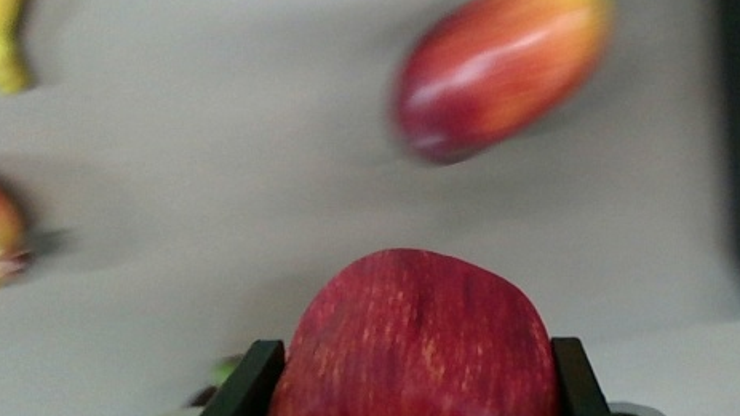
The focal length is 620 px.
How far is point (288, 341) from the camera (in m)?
0.389
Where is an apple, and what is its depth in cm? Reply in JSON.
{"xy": [414, 399], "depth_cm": 11.9}
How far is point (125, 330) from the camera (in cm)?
38.3
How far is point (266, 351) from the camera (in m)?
0.147
